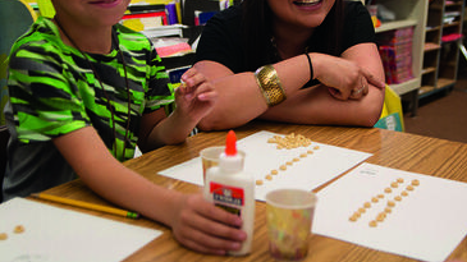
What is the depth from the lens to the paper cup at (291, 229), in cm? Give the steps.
Edges: (291, 189), (291, 260)
True span across the view ≈ 9.5 cm
Span in the image = 260 - 189 = 71 px
Focal length ≈ 510 px
Distance = focal length * true span / span in the image = 510 * 9.5 / 71 = 68.2 cm
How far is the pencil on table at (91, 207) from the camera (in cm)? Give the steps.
Edges: (32, 194), (139, 216)
True span across the view ≈ 17.7 cm
Span in the image = sqrt((139 - 32)^2 + (216 - 194)^2) = 109 px
Distance = focal length * true span / span in the image = 510 * 17.7 / 109 = 82.8 cm
